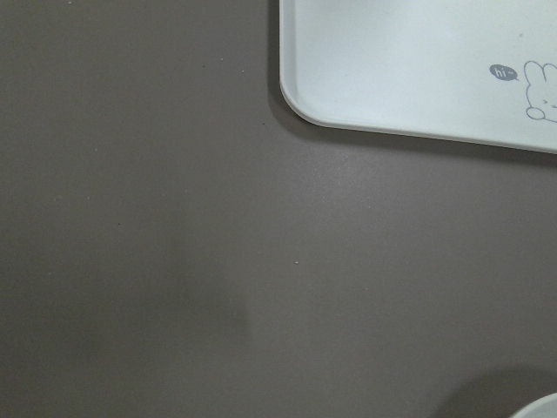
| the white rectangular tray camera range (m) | 0.351 |
